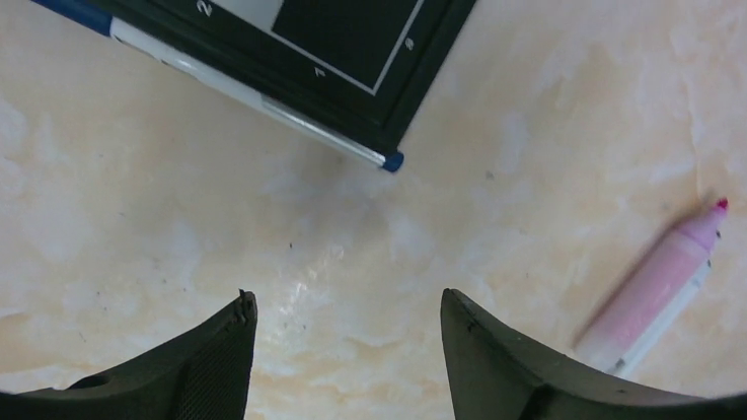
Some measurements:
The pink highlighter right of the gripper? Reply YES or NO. YES.
